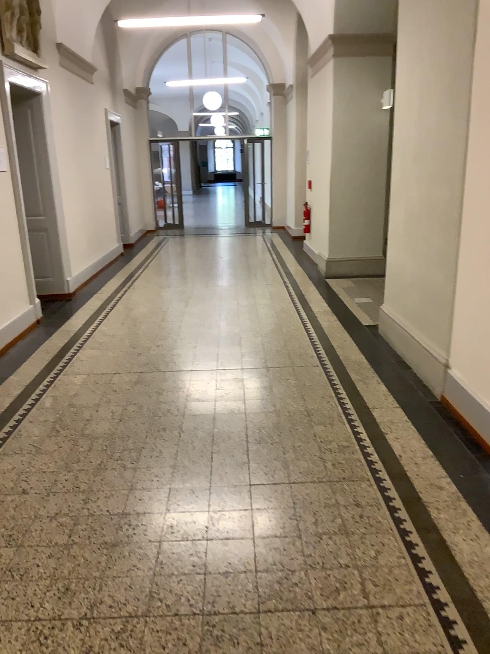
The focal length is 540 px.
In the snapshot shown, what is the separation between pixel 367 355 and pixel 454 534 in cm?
218

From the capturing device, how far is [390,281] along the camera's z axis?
4.70m

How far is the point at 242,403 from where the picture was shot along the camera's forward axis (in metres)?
3.66

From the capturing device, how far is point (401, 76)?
411cm

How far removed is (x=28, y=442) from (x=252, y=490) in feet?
4.64

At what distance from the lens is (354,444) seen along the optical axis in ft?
10.1

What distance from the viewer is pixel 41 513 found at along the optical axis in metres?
2.54

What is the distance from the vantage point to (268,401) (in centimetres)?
369

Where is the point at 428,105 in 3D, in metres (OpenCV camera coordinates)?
(1.28, -1.49, 3.77)

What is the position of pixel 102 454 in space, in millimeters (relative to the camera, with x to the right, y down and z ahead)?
(-793, 753, 3045)

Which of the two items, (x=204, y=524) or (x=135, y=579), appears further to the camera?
(x=204, y=524)

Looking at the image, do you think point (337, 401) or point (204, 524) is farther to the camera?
point (337, 401)

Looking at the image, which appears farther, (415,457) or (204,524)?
(415,457)

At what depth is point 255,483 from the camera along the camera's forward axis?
275 centimetres

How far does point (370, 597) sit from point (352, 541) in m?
0.31

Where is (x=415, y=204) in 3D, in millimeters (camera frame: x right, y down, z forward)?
(1284, -860, 4066)

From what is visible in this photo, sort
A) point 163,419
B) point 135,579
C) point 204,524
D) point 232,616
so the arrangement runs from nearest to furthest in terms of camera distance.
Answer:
point 232,616, point 135,579, point 204,524, point 163,419

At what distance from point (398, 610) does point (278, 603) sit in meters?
0.43

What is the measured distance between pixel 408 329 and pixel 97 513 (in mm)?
2789

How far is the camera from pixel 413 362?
412 cm

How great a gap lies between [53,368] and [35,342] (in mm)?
694

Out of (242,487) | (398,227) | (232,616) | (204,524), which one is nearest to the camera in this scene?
(232,616)

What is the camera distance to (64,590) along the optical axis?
6.80ft
